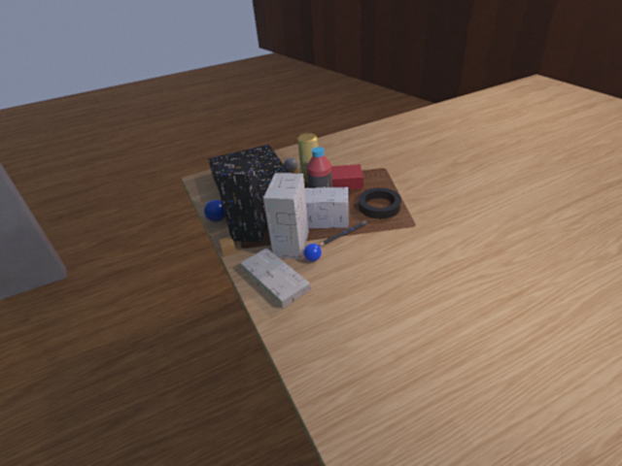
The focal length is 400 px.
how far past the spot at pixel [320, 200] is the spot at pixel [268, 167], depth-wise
18.6 cm
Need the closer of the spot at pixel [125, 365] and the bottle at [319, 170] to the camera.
The bottle at [319, 170]
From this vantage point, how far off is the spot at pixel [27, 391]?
159.9 cm
